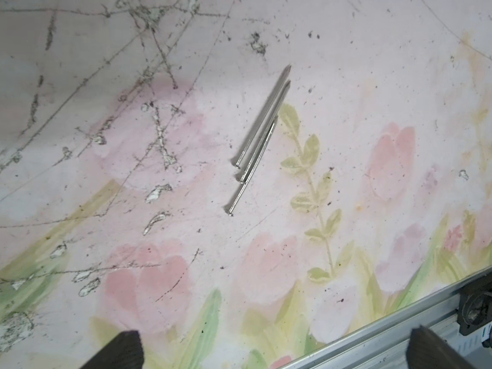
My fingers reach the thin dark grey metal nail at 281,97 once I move 0.2 in right, 1.9 in up and 5.6 in forward.
